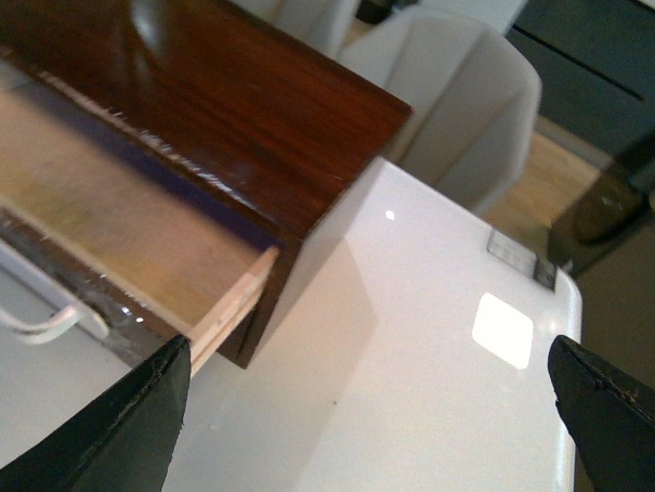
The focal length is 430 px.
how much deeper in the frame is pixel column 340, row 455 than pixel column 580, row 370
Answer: ~0.339 m
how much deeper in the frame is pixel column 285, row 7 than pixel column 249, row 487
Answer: ~0.742 m
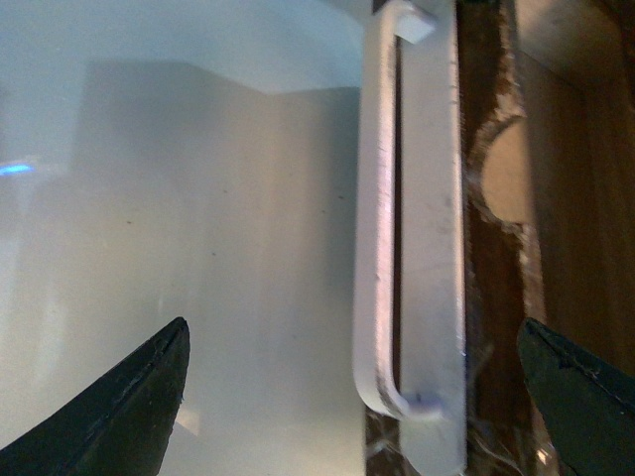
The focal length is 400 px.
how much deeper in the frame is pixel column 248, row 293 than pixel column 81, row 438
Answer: ~0.220 m
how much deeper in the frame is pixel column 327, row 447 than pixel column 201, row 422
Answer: ~0.049 m
